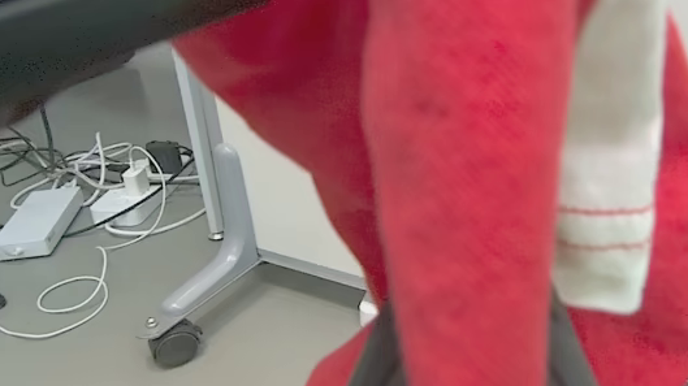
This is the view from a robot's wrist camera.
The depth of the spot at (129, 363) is 93.2 cm.
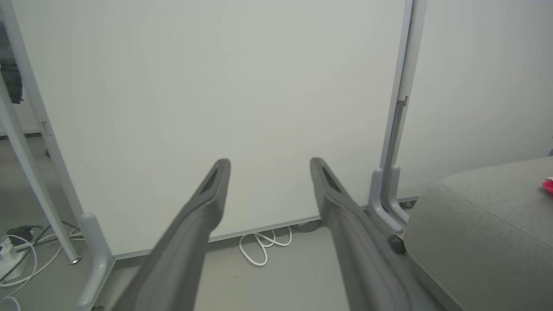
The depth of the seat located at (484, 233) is 39.4 cm.
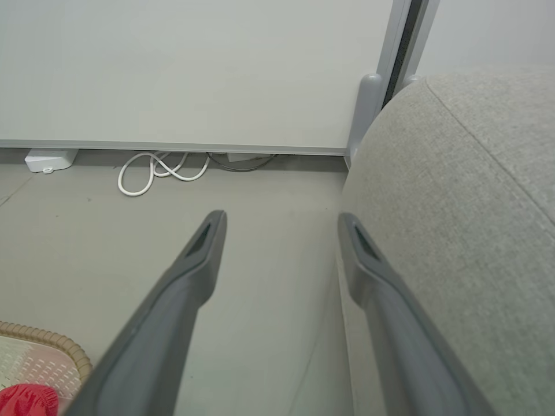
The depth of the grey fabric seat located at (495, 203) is 13.2 cm.
